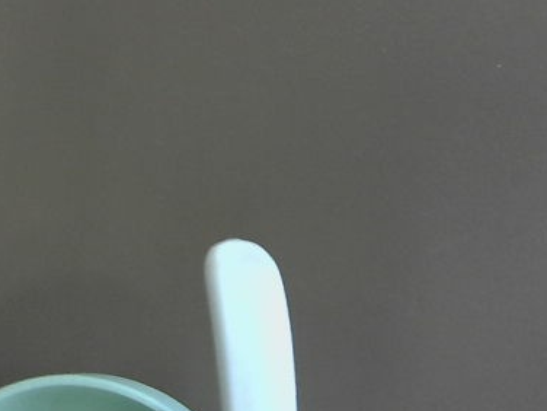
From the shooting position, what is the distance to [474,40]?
0.271m

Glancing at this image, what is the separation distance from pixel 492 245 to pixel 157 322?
0.137 meters

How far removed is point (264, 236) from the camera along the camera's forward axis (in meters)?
0.280

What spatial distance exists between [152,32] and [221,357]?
0.188 m

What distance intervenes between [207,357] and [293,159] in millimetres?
89

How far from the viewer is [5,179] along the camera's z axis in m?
0.292

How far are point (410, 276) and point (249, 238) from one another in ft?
0.214

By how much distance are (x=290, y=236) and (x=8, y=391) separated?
0.121 m

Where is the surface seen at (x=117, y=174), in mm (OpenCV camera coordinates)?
(-68, -13, 286)

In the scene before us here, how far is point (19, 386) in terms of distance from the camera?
0.233 metres

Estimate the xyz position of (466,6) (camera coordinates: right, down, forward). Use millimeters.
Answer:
(76, -79, 271)

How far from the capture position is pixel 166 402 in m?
0.234

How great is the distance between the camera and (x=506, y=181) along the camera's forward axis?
27.0 cm

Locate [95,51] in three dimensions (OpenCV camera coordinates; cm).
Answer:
(-7.8, -6.8, 28.7)

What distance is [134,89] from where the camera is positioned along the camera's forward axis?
28.5cm

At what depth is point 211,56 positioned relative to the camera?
282 mm

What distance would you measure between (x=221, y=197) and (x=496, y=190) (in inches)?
4.24

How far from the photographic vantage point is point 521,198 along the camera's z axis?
27.0 centimetres
